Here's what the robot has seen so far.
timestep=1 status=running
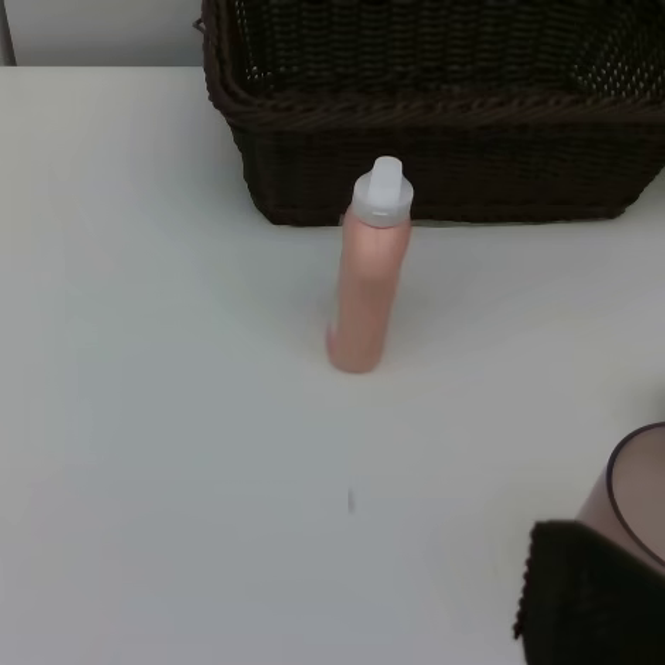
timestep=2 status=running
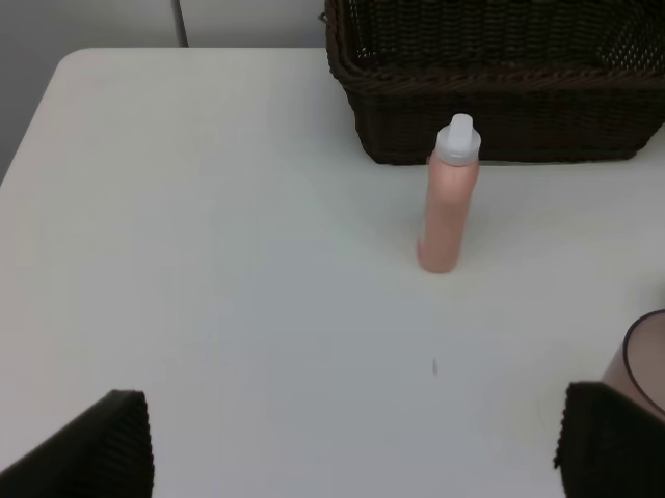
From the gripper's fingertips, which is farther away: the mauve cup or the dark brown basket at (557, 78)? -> The dark brown basket.
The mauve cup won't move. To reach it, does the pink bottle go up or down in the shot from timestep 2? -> Down.
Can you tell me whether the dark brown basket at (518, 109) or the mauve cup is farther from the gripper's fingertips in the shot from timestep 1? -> The dark brown basket.
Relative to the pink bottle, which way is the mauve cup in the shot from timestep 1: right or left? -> Right.
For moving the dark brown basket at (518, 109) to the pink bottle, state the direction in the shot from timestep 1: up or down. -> Down.
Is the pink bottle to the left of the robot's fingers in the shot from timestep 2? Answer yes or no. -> No.
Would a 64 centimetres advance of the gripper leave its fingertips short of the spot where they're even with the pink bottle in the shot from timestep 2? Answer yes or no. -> No.
